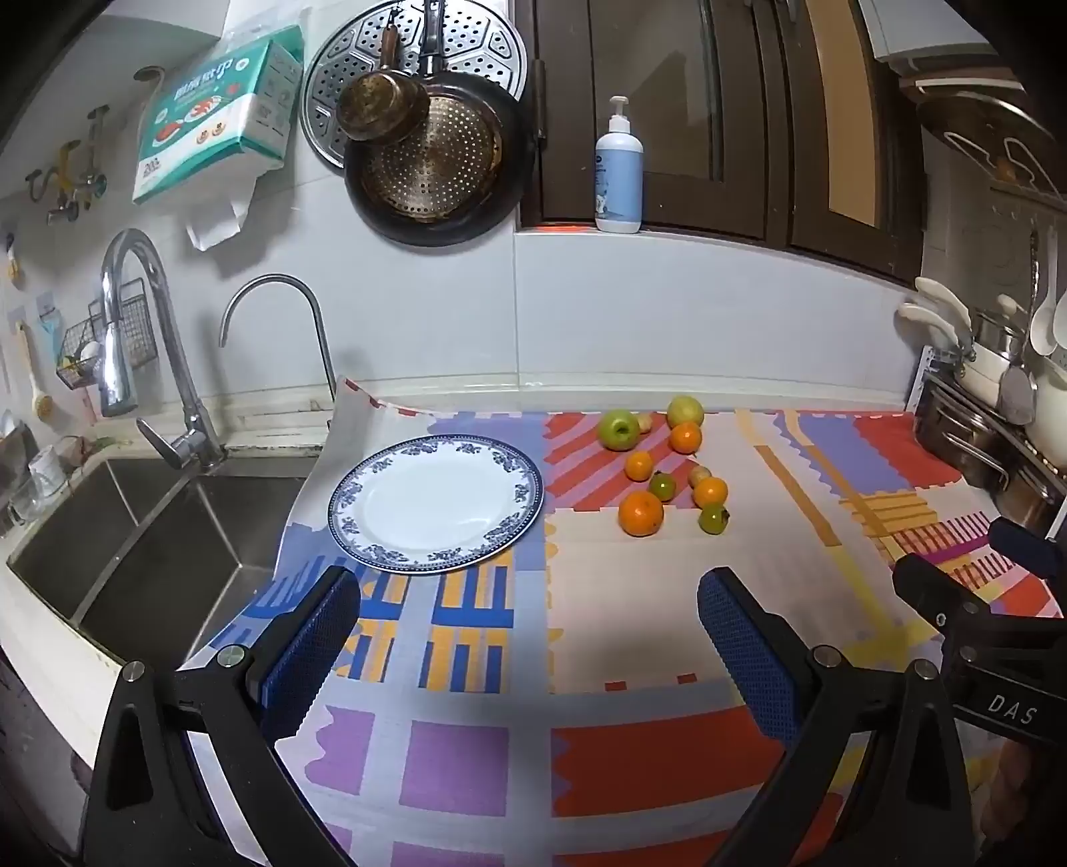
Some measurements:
Question: I need to know whether the green fruit near column 617, row 429 is narrow enough for fingers that open to 11 cm. Is it? Yes or no?
Answer: yes

Question: In the frame, is the green fruit near column 617, row 429 to the right or to the left of the blue-rimmed white plate near column 431, row 504?
Answer: right

Question: The blue-rimmed white plate near column 431, row 504 is where the small pale fruit near column 683, row 407 has to end up. Which way does it move, left or right?
Answer: left

